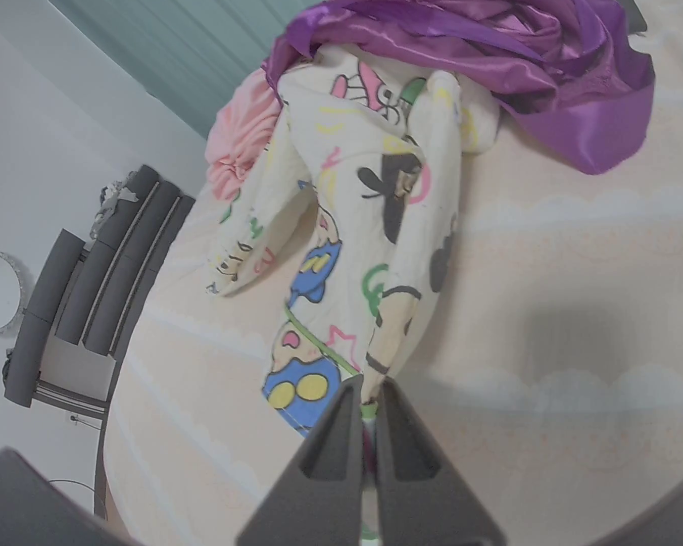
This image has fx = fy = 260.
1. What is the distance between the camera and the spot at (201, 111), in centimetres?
152.6 centimetres
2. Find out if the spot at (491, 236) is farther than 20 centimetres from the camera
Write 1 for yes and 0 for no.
0
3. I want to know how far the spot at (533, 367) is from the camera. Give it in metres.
0.071 metres
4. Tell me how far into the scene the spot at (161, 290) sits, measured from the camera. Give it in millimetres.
352 millimetres
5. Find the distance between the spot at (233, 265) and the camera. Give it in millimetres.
177 millimetres
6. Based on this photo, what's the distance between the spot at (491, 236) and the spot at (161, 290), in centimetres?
42.3 centimetres
